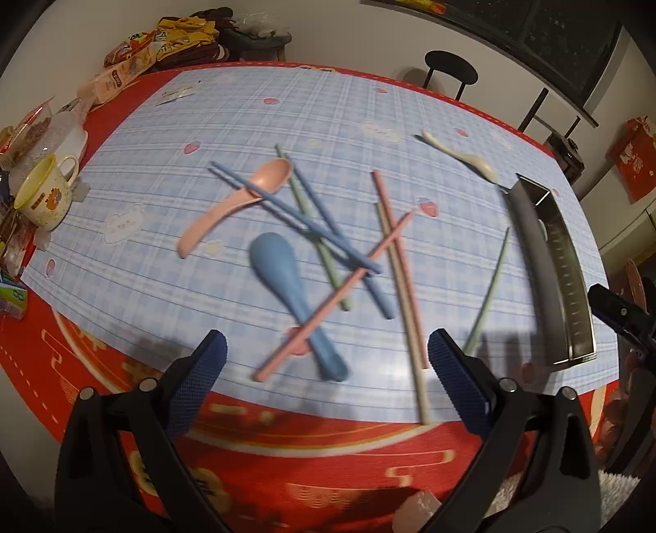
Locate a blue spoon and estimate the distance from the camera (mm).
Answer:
(287,283), 204 mm

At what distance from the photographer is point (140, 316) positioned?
184mm

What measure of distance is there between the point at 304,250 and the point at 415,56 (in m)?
1.251

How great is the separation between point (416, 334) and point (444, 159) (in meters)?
0.271

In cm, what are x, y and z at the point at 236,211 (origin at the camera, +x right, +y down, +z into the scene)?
(-9.4, -5.3, 24.6)

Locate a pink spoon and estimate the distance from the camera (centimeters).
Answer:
[230, 205], 22.8 centimeters

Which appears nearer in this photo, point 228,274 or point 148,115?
point 228,274

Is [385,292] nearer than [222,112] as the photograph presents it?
Yes

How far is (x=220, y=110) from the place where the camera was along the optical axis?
0.334 meters

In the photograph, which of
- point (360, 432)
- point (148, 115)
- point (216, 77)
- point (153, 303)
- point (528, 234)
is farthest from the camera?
point (216, 77)

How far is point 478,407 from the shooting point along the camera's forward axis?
0.205ft

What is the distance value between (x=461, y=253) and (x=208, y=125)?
0.389 metres

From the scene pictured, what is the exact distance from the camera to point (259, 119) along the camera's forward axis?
12.77 inches

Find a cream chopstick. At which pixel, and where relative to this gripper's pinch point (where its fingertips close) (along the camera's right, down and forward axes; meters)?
[406, 312], offset (0.069, 0.008, 0.082)

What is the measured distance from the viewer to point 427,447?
0.530 feet

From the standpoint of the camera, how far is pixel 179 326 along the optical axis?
18.7 centimetres

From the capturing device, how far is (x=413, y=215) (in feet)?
0.886

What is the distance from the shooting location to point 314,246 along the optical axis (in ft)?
0.777

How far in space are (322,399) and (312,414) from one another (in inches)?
0.58

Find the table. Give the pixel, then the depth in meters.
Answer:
(169, 246), 0.219 meters

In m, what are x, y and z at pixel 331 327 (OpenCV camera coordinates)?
(0.003, 0.053, 0.204)

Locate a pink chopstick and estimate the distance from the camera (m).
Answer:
(332, 299), 0.203 m

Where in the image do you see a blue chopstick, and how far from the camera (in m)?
(295,217), 0.231 m
